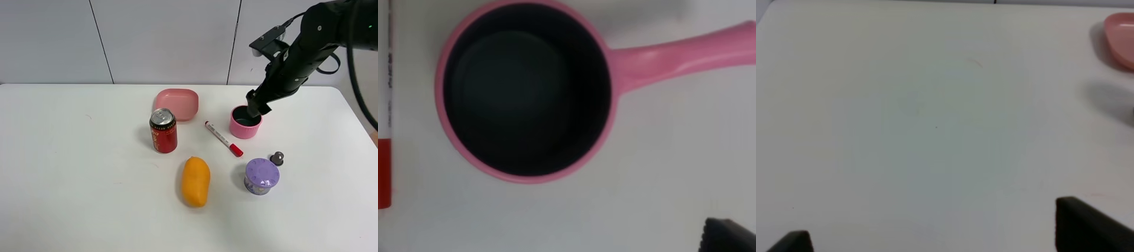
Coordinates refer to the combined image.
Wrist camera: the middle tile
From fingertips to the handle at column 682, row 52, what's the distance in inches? ~5.3 in.
